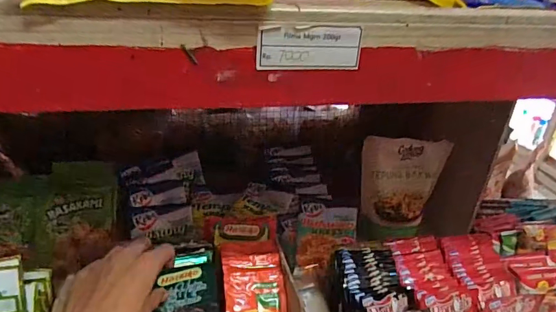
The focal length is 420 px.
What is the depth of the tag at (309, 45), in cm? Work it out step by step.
Opposite edges: (256, 47), (360, 47)
Real size ≈ 6.8 cm
Size in pixels = 360 − 256 = 104 px
Depth = focal length × real size ÷ size in pixels = 420 × 6.8 ÷ 104 = 27.5 cm
